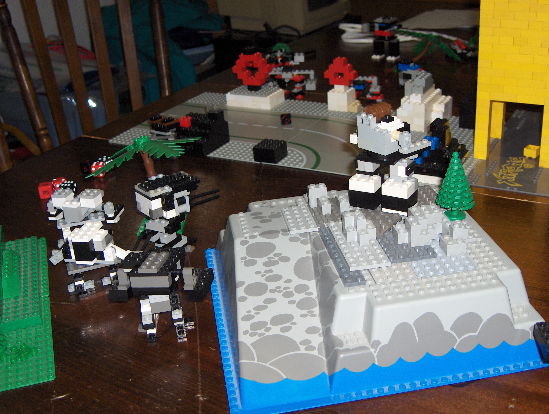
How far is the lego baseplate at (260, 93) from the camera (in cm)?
114.6
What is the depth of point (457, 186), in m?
0.576
